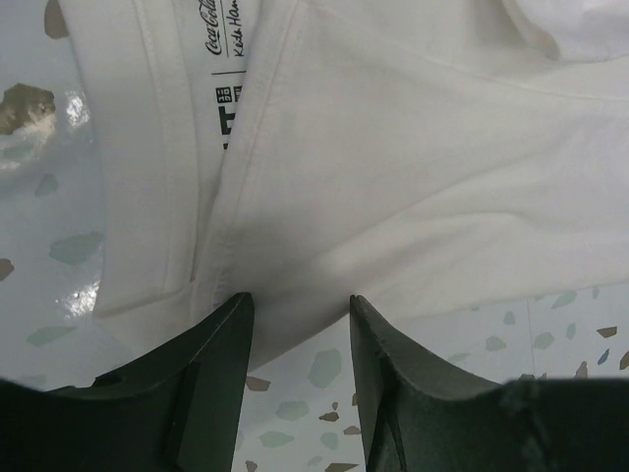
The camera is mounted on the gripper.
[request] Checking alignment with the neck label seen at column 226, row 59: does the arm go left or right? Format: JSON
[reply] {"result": "left"}
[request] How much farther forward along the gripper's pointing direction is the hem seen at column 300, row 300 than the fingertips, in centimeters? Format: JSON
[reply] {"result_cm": 0.6}
